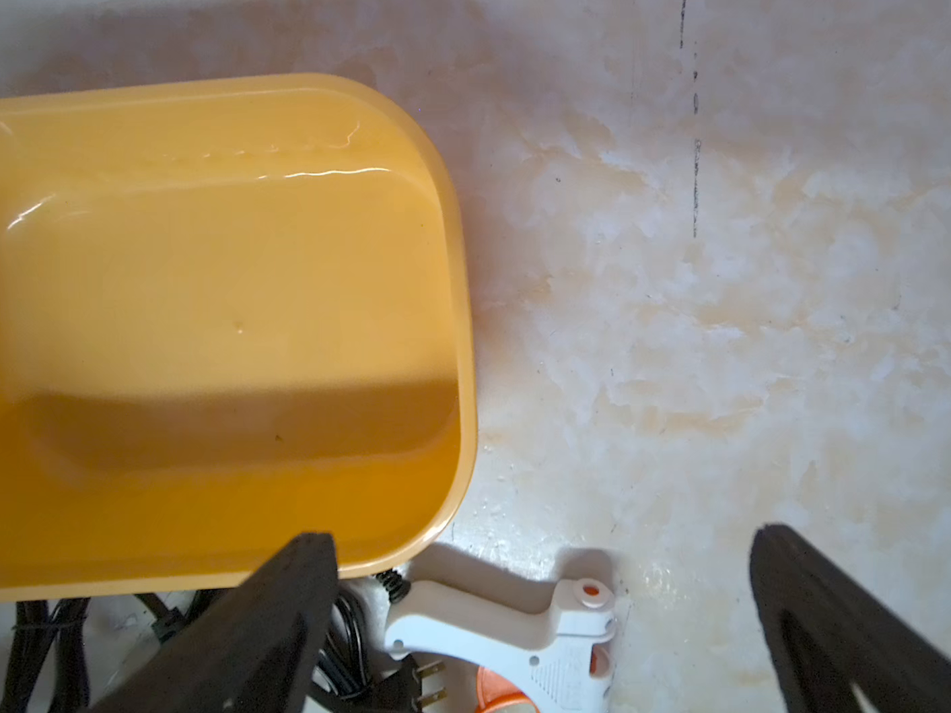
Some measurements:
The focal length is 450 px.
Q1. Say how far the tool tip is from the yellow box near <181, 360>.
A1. 217mm

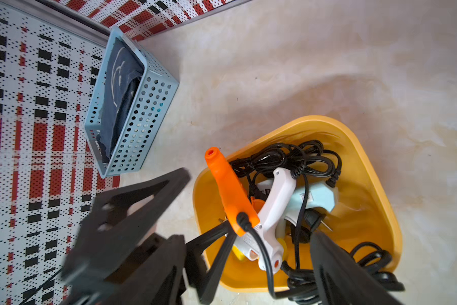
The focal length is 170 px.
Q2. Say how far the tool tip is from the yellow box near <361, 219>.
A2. 185mm

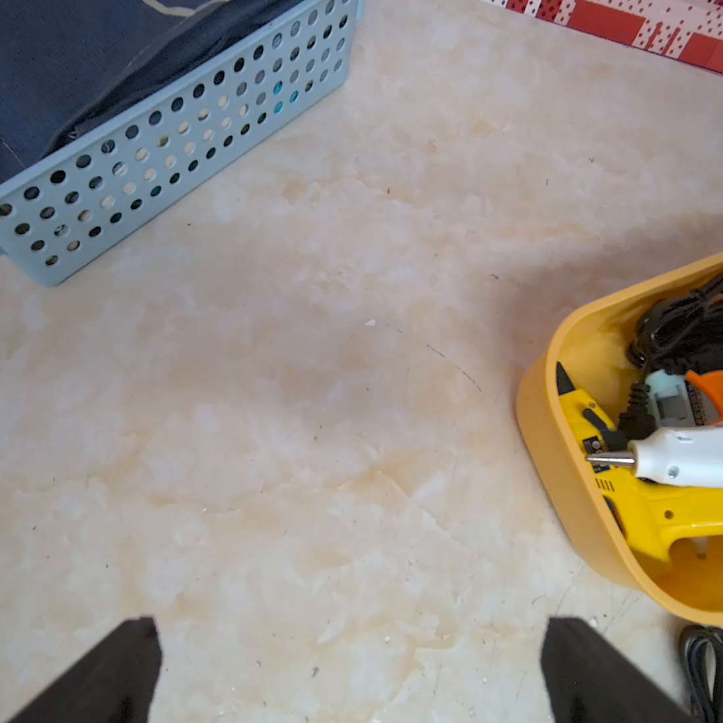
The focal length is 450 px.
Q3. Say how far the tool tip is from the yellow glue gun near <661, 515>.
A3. 227mm

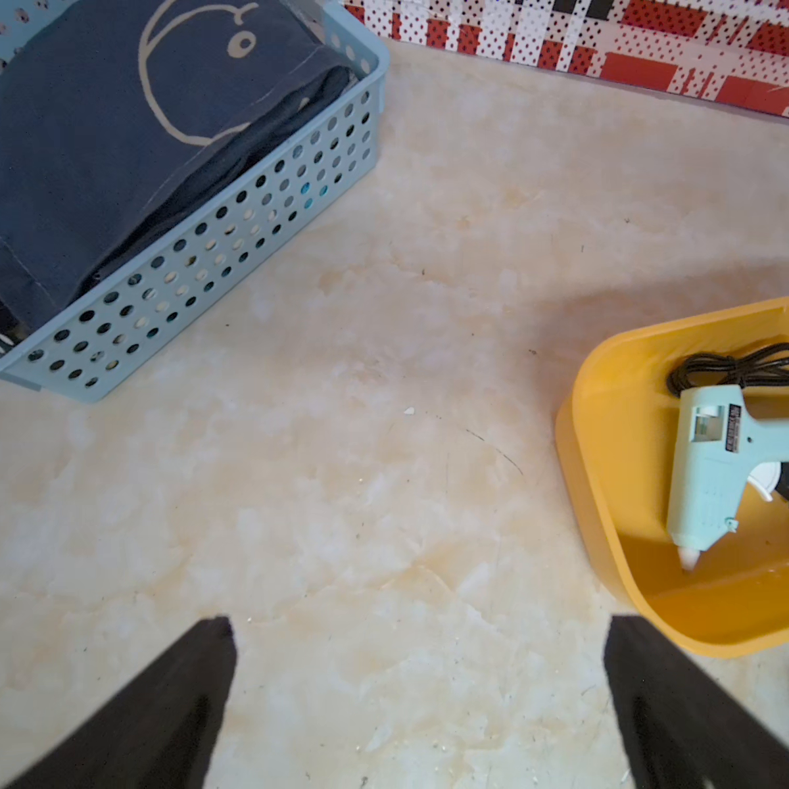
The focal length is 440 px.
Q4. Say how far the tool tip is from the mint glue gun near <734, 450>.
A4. 264mm

